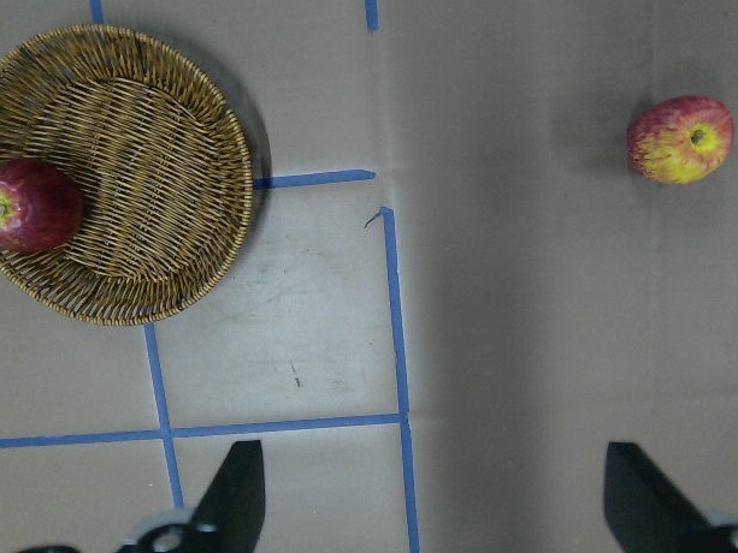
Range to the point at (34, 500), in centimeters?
The distance from the camera to the point at (34, 500) is 59.4 centimeters.
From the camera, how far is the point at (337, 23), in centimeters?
The point at (337, 23) lies at roughly 47.4 centimeters from the camera.
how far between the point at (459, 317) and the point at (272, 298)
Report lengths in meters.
distance from the point at (459, 317) to the point at (272, 298) is roughly 0.177 meters
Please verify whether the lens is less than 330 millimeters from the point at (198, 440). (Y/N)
N
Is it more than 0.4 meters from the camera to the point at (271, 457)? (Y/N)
Y
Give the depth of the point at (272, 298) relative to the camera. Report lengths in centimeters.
The point at (272, 298) sits 53.2 centimeters from the camera.
